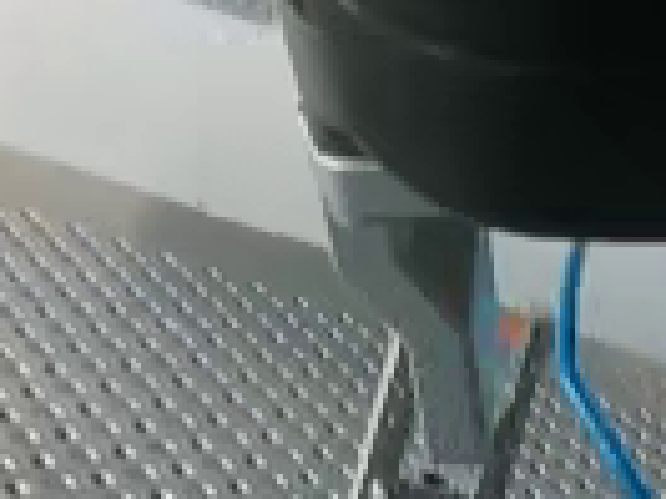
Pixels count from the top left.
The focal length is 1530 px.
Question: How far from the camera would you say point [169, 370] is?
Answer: Roughly 609 mm from the viewpoint.

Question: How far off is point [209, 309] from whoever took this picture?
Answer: 667 mm from the camera.

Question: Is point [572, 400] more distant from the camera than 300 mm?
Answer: yes

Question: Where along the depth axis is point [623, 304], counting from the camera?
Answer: I'd estimate 1160 mm.

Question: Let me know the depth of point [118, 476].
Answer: I'd estimate 535 mm.

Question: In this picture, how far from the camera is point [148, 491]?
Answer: It's roughly 530 mm from the lens.

